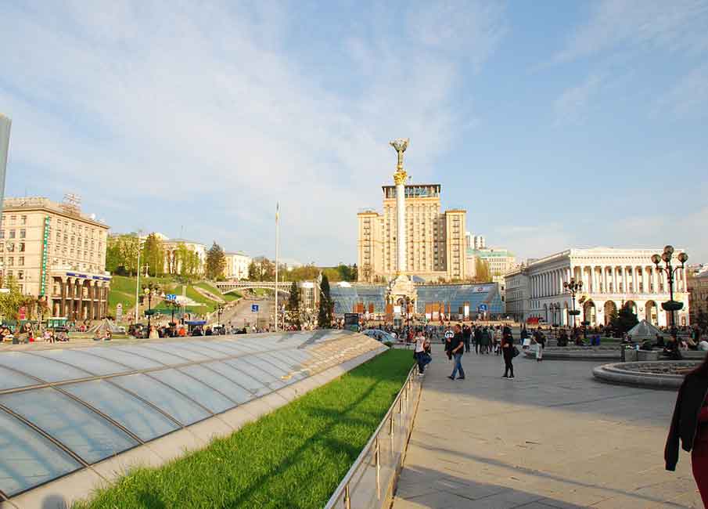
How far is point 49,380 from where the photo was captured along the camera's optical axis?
6.54 m

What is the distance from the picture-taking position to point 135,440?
6.17 meters

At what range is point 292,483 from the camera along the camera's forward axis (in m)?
5.51

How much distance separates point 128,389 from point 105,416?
47.0 inches

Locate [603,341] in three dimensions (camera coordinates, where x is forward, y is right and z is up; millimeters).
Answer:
(44906, 21057, -7360)

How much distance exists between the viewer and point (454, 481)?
6699 millimetres

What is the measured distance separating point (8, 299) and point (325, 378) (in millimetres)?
46058

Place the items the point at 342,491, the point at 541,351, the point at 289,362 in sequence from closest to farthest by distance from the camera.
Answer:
1. the point at 342,491
2. the point at 289,362
3. the point at 541,351

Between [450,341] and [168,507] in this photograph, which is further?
[450,341]

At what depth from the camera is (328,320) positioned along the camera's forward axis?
73.8m

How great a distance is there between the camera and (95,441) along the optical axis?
5684mm

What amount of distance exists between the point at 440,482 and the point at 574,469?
6.41 ft

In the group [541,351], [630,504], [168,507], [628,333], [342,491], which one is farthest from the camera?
[628,333]

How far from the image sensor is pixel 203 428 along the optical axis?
750cm

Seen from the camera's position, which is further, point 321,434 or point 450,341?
point 450,341

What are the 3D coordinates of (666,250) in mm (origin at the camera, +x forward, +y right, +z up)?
(26578, 15588, 215)

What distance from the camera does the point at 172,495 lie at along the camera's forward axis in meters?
5.02

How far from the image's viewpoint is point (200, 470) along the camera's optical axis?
585 centimetres

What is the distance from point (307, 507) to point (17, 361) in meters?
4.80

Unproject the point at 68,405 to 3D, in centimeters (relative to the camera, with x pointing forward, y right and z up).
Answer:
(611, -328, -173)

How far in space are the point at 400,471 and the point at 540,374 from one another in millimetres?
14854

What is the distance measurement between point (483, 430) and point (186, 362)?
5752mm
